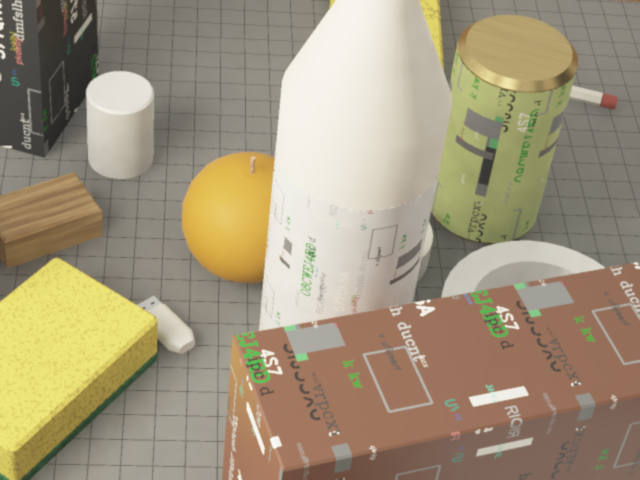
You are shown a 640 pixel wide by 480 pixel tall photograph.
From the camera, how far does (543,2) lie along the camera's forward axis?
1033mm

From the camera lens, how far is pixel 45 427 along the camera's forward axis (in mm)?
695

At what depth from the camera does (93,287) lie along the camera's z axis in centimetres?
75.6

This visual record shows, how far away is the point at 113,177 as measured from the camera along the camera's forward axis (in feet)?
2.827

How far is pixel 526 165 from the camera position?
2.650 ft

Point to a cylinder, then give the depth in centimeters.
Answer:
[120,124], 83.3 centimeters

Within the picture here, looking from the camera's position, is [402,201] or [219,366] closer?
[402,201]

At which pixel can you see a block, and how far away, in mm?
(47,219), 803 mm

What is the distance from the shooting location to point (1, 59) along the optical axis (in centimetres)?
82.6

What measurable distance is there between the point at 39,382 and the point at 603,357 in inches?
12.05

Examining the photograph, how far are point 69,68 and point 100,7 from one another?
12.4 centimetres

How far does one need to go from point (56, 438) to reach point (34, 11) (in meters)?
0.238

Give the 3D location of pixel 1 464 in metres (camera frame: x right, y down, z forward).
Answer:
(-0.151, 0.107, 0.694)

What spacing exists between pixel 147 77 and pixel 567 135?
271mm

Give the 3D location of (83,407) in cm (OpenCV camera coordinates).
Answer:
(-11.7, 8.3, 72.0)

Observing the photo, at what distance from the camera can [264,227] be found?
76.8 cm

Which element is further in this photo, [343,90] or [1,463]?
[1,463]

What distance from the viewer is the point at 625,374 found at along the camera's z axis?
0.511 m

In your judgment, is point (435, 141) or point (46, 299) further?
point (46, 299)
